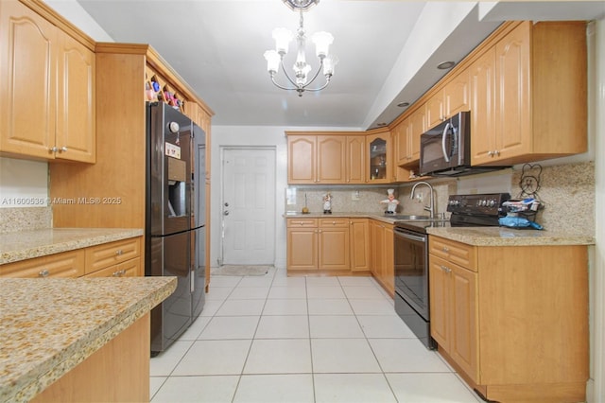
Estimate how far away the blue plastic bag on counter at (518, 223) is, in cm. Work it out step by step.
Edges: (498, 224), (542, 226)
Real size ~ 28.2 cm
Apparent size = sqrt((542 - 498)**2 + (226 - 224)**2) = 44 px
Focal length ~ 250 px
Depth = focal length * real size / apparent size = 250 * 28.2 / 44 = 160.2 cm
